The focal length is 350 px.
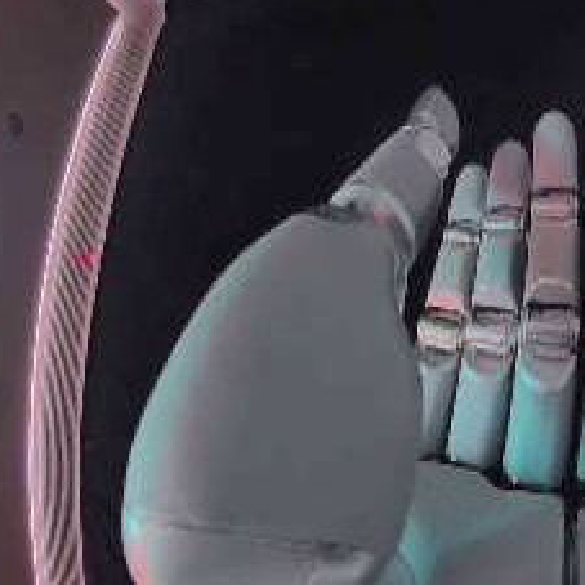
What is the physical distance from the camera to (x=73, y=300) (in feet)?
4.032

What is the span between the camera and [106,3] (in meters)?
1.316

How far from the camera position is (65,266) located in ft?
3.987

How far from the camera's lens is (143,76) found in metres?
1.498

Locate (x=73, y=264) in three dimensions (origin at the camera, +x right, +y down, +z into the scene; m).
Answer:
(-0.862, -0.069, 1.239)

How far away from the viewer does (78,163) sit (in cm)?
126.9

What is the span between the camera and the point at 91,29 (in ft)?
4.188

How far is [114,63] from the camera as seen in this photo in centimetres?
137.7

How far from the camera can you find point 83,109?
50.60 inches

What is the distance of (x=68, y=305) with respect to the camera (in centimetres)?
121.1
